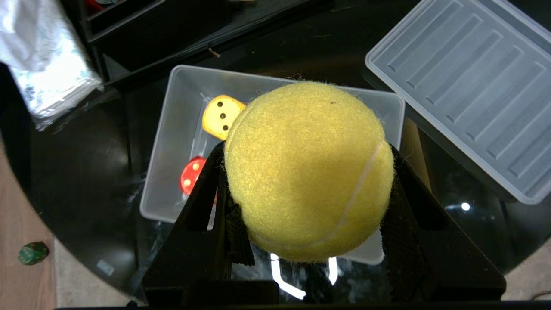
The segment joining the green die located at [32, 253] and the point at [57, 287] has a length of 12.4 centimetres.
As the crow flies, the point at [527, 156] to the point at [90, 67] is 60.2 centimetres.
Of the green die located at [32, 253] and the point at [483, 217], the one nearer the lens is the point at [483, 217].
